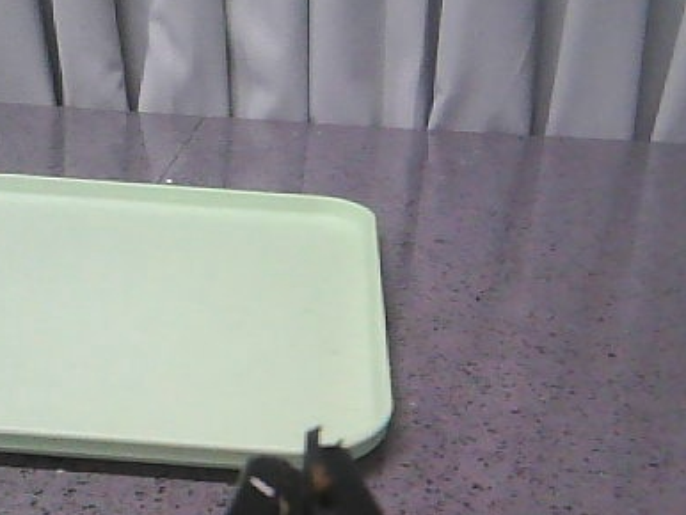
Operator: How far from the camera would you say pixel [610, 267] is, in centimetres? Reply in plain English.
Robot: The estimated depth of pixel [610, 267] from the camera is 47.4 cm.
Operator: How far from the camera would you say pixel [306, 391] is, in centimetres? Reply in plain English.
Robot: The estimated depth of pixel [306, 391] from the camera is 32.5 cm.
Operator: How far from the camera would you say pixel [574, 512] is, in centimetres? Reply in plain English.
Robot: The estimated depth of pixel [574, 512] from the camera is 27.5 cm.
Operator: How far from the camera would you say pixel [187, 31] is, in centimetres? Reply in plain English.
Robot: The estimated depth of pixel [187, 31] from the camera is 73.7 cm.
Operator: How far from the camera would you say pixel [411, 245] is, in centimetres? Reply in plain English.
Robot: The estimated depth of pixel [411, 245] from the camera is 48.6 cm.
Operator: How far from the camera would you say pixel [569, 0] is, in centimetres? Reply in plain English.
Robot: The estimated depth of pixel [569, 0] from the camera is 71.5 cm.
